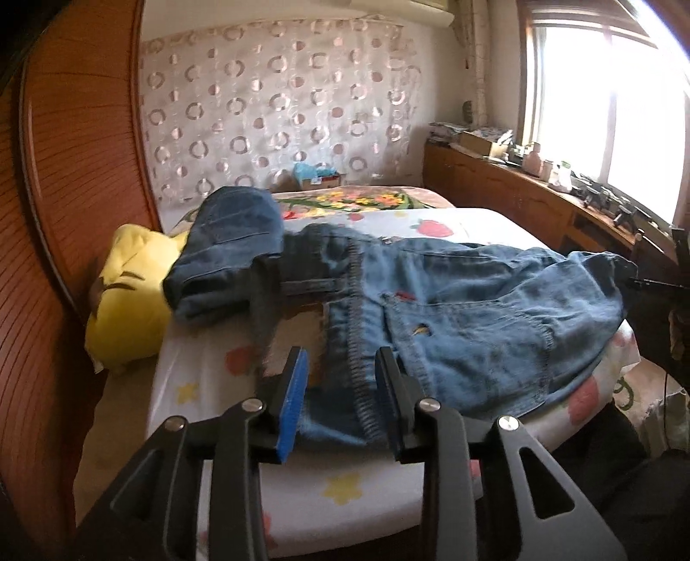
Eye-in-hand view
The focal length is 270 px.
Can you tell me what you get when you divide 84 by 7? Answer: Dividing 84 by 7 gives 12.
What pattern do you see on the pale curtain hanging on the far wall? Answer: It has a pattern of rings and dots.
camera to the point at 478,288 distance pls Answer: 10.8 inches.
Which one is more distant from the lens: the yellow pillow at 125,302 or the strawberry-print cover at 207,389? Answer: The yellow pillow.
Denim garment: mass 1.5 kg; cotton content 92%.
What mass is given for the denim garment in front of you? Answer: 1.5 kg
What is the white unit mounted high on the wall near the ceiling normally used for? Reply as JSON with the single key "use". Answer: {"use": "cooling or heating the air in a room"}
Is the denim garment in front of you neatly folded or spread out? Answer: Spread out
